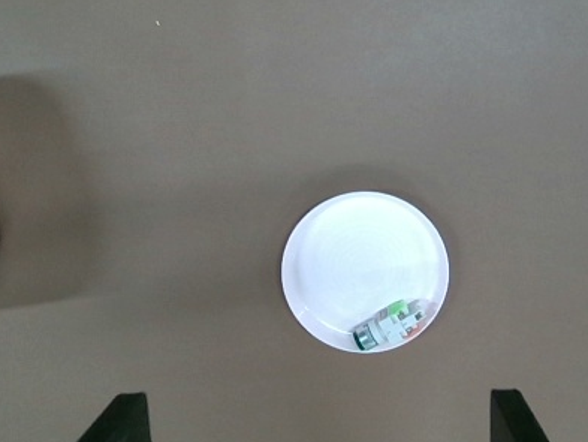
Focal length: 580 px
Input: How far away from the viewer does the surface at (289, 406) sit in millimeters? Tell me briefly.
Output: Roughly 700 mm from the viewpoint.
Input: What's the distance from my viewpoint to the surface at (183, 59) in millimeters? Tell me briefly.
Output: It's about 627 mm away.
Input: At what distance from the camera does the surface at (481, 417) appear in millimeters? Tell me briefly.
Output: The depth is 674 mm.
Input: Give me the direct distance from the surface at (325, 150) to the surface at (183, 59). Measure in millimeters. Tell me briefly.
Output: My estimate is 180 mm.
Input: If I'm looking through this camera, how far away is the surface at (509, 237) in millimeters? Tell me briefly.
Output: The surface at (509, 237) sits about 625 mm away.
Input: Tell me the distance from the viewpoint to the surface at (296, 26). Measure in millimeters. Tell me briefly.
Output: It's roughly 605 mm from the lens.
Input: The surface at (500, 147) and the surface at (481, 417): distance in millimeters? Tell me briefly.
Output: Best guess: 319 mm.
